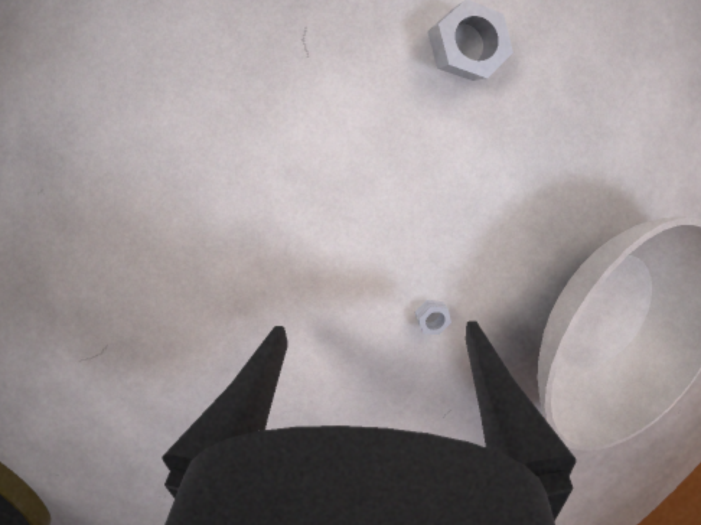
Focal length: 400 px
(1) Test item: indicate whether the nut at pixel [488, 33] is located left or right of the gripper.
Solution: Right
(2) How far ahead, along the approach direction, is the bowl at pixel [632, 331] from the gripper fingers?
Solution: Roughly 4.5 cm
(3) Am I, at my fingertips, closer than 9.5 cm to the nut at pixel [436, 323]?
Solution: Yes
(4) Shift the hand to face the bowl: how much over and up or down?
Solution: Right 14.2 cm and down 4.0 cm
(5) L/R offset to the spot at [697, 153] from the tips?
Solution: Right 17.7 cm
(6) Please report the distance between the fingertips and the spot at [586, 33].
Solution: Roughly 15.3 cm
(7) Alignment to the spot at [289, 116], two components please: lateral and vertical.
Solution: Left 3.1 cm and up 7.2 cm
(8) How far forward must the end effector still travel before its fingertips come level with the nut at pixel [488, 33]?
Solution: Roughly 3.9 cm
